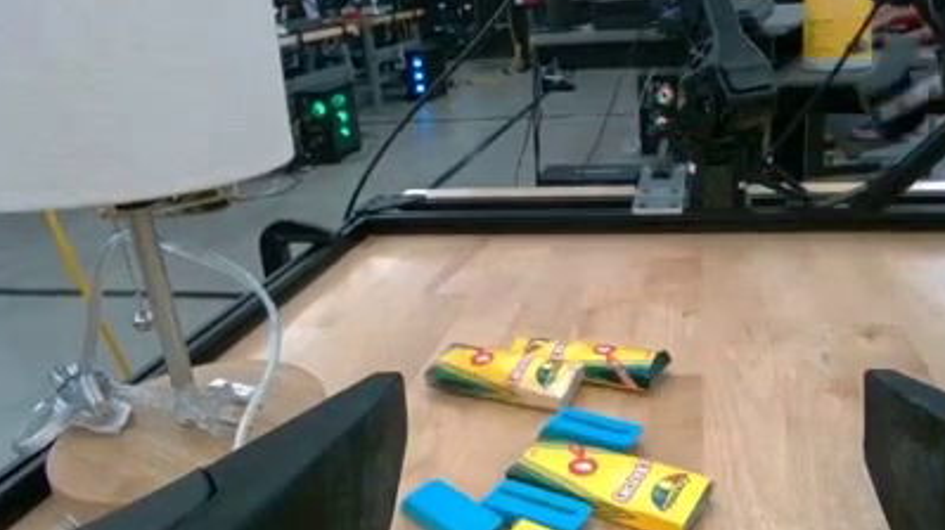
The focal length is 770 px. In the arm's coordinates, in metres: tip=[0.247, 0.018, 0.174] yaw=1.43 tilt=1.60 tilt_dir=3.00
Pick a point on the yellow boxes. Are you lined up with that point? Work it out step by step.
Yellow boxes: at (607, 486)
Going straight down, the gripper lands: below the image
Gap right in the image: about 0.003 m
Gap up in the image: about 0.224 m
Image right, in the arm's axes = (cos(yaw), sin(yaw)) = (cos(1.43), sin(1.43)) = (0.140, 0.990)
Image up, in the arm's axes = (-sin(yaw), cos(yaw)) = (-0.990, 0.140)
Move = gap right * image right + gap up * image up = 0.003 * (0.140, 0.990) + 0.224 * (-0.990, 0.140) = (-0.221, 0.034) m
Goal = tip + move = (0.247, 0.018) + (-0.221, 0.034) = (0.026, 0.052) m
Distance to move = sqrt((-0.221)^2 + 0.034^2) = 0.224 m
Lined up (within 0.02 m)? 0.224 >= 0.02, so no
